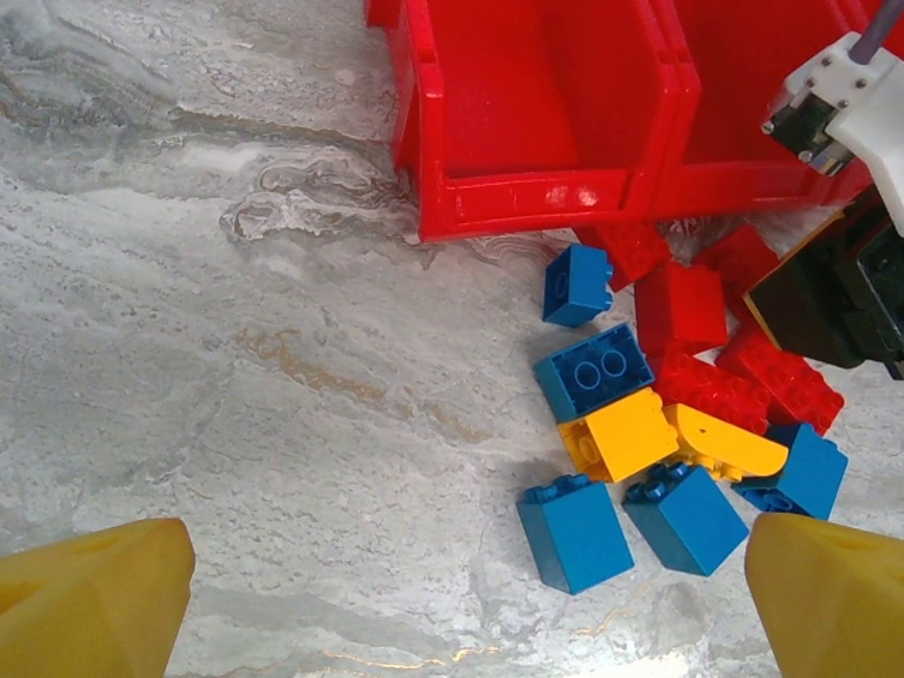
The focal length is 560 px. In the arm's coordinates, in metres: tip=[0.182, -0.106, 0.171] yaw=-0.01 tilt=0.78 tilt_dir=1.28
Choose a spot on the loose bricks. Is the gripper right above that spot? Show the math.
Loose bricks: at (634, 424)
Where the gripper would land: (371, 524)
Offset right in the picture ≈ 0.114 m
Offset up in the picture ≈ 0.043 m
Picture right, in the arm's axes = (cos(yaw), sin(yaw)) = (cos(-0.01), sin(-0.01)) = (1.000, -0.010)
Picture up, in the arm's axes = (-sin(yaw), cos(yaw)) = (0.010, 1.000)
Move = offset right · picture right + offset up · picture up = 0.114 · (1.000, -0.010) + 0.043 · (0.010, 1.000) = (0.114, 0.042) m
Goal = tip + move = (0.182, -0.106) + (0.114, 0.042) = (0.296, -0.064) m
Distance to move = √(0.114² + 0.042²) = 0.121 m
Lined up (within 0.02 m)? 0.121 ≥ 0.02, so no
